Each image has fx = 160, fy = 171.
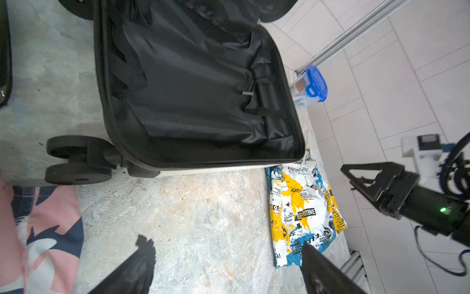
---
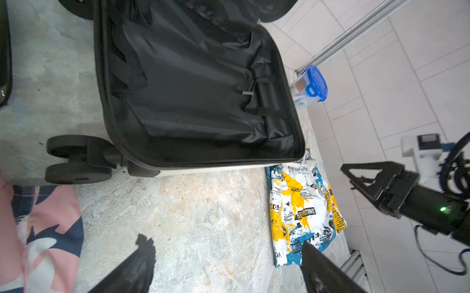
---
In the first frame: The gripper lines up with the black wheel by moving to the left.
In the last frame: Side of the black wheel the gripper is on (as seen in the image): right
